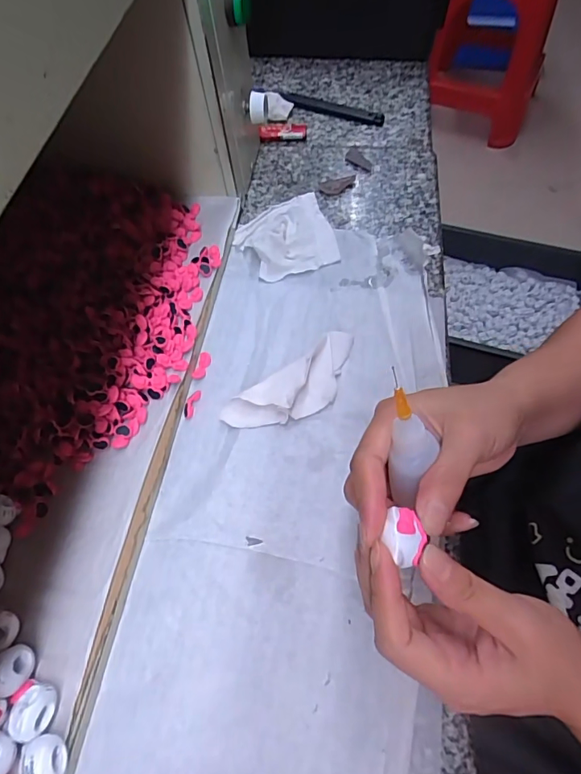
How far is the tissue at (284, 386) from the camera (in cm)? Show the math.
Edges: (225, 424), (353, 337)
True size ≈ 11.7 cm
Size in pixels = √((353 - 225)² + (424 - 337)²) = 155 px
Focal length ≈ 460 px
Depth = focal length · true size / size in pixels = 460 · 11.7 / 155 = 34.7 cm
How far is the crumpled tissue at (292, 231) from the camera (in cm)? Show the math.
Edges: (235, 247), (321, 211)
True size ≈ 8.7 cm
Size in pixels = √((321 - 235)² + (247 - 211)²) = 93 px
Depth = focal length · true size / size in pixels = 460 · 8.7 / 93 = 43.0 cm
